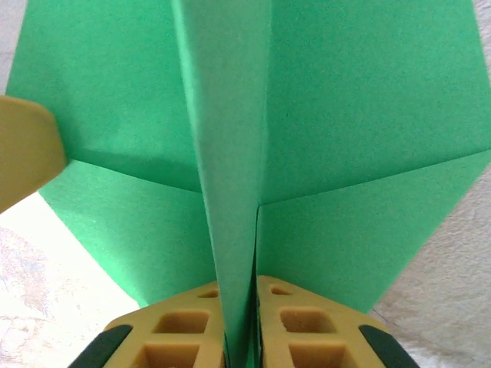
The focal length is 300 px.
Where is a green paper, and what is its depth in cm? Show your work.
Pixel: (341, 244)
Endpoints: (367, 182), (392, 281)
Size in pixels = sqrt((392 - 367)**2 + (281 - 182)**2) = 102 px
Real size ~ 2.7 cm
Depth = focal length * real size / size in pixels = 300 * 2.7 / 102 = 7.9 cm
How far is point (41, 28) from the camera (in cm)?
10.7
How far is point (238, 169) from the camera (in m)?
0.068
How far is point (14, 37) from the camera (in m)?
0.116
